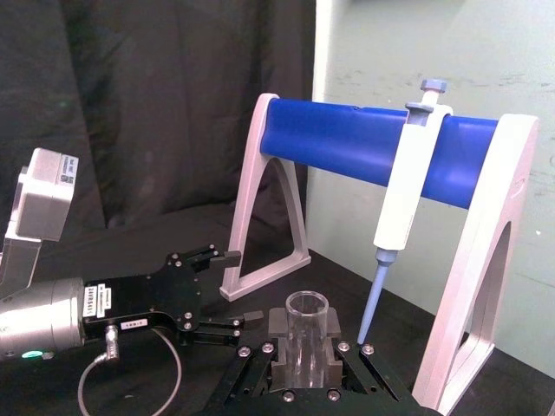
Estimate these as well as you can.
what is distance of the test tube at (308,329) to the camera 139 millimetres.
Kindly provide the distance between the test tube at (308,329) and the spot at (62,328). 224 millimetres.
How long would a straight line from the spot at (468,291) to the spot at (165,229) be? 592 millimetres.
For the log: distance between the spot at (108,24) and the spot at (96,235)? 392 millimetres.
